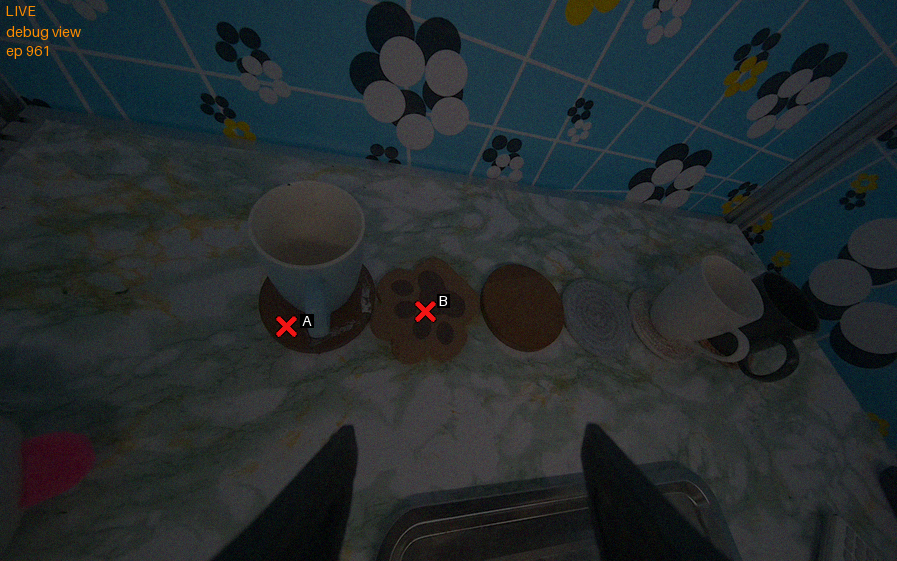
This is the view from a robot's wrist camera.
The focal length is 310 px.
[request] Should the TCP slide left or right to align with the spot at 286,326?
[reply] left
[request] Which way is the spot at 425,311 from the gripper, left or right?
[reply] left
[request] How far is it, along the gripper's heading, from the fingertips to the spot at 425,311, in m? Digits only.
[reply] 0.240
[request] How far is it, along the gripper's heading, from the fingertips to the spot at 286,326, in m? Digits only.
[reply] 0.191
